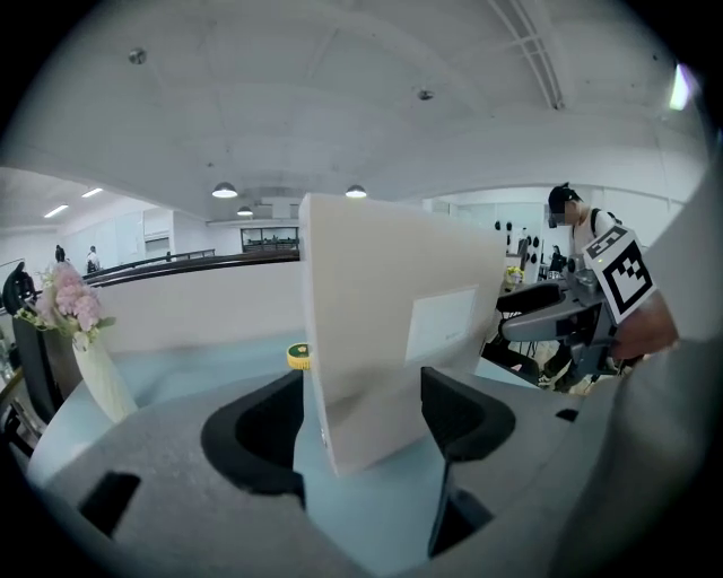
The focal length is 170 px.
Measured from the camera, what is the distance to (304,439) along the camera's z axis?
0.212m

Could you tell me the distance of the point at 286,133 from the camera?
2.699m

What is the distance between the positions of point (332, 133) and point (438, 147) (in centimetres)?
223.6

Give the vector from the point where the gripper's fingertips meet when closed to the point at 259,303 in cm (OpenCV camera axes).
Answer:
(-32.1, 0.2, 37.4)

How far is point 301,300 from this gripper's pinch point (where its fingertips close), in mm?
484

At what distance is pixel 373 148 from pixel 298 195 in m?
3.393

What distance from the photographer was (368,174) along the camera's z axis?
4.821 metres

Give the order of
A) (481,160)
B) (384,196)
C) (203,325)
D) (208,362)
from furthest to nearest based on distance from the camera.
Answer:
(384,196)
(481,160)
(203,325)
(208,362)

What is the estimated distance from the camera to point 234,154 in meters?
2.820

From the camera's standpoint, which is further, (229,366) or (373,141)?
(373,141)

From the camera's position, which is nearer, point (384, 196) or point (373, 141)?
point (373, 141)

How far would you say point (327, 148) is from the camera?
3.435 meters

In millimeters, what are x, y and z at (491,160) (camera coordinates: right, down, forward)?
(2199, -2080, 2016)

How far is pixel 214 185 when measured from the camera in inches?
146.07

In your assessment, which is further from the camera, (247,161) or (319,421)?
(247,161)

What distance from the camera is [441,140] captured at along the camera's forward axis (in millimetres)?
2548

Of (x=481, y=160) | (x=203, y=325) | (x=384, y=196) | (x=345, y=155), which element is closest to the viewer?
(x=203, y=325)

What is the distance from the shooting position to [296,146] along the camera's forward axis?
3.187m

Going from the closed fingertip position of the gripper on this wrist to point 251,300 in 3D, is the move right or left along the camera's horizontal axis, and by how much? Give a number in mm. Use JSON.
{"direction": "left", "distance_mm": 340}

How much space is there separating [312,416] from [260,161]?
5.371 meters

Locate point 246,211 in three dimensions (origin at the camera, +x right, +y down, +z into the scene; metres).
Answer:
(-3.963, -2.596, 5.058)

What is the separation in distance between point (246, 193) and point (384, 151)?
474.6 cm

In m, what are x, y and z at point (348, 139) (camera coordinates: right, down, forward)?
(-0.255, -3.310, 3.143)

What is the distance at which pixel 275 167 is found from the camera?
393.2cm

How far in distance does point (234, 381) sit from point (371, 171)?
18.945 ft

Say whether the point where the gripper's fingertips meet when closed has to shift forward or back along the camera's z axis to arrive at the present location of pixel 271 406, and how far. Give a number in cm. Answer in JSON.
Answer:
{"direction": "back", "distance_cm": 5.2}

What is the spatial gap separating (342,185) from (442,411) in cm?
650.9
